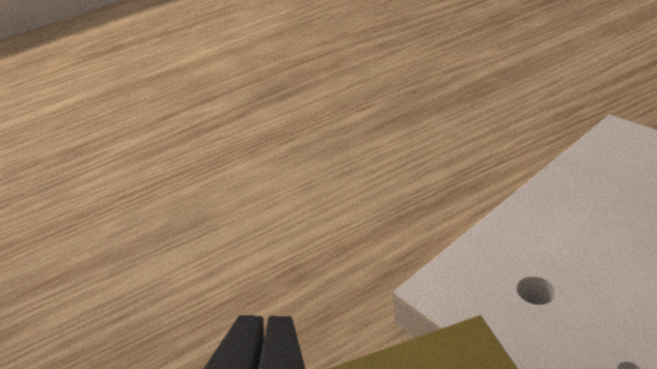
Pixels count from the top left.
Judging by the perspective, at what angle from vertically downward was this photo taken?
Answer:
51 degrees
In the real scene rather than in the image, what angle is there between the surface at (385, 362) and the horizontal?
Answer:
0 degrees
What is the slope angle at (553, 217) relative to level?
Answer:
0 degrees
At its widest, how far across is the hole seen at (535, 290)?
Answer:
0.013 m
